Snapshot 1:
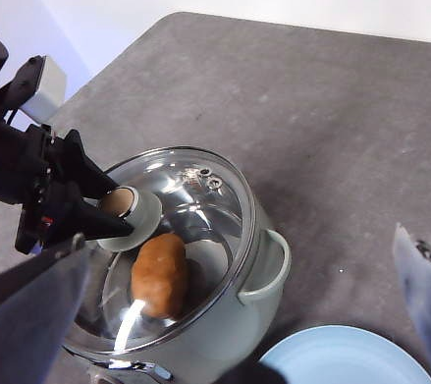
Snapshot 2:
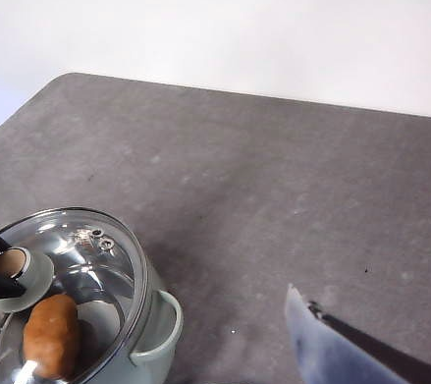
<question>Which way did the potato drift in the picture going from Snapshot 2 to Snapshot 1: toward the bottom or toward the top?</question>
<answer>toward the top</answer>
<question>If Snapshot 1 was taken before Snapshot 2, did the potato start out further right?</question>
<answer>yes</answer>
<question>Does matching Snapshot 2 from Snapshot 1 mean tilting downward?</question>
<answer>no</answer>
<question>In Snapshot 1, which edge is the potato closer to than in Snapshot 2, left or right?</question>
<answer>right</answer>
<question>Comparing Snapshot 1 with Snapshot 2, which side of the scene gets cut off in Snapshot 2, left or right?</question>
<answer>left</answer>
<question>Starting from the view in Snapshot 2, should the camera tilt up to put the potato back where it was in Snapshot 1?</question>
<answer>no</answer>
